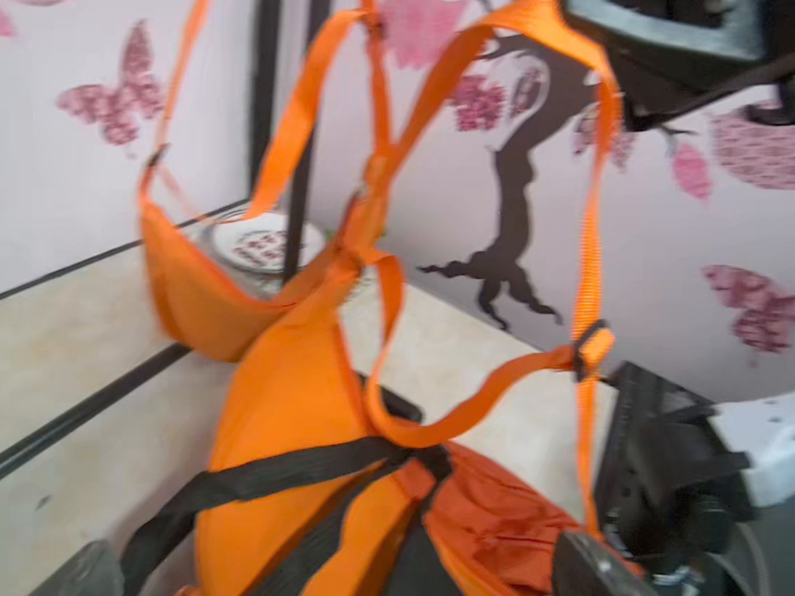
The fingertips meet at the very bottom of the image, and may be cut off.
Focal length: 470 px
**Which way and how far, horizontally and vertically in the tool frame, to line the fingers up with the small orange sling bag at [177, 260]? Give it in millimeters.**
118 left / 51 down

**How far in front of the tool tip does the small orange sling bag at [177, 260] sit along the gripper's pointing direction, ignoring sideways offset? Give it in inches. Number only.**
10.9

